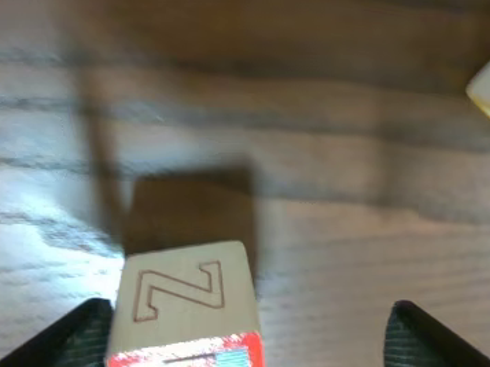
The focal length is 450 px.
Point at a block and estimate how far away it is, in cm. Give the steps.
Location: (185, 349)
Endpoints: (110, 340), (259, 325)
Apparent size = sqrt((259 - 110)^2 + (340 - 325)^2) = 150 px
Real size ≈ 2.9 cm
Depth = focal length * real size / apparent size = 450 * 2.9 / 150 = 8.7 cm
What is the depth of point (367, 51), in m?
0.094
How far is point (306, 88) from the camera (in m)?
0.096
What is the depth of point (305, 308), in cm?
12.4
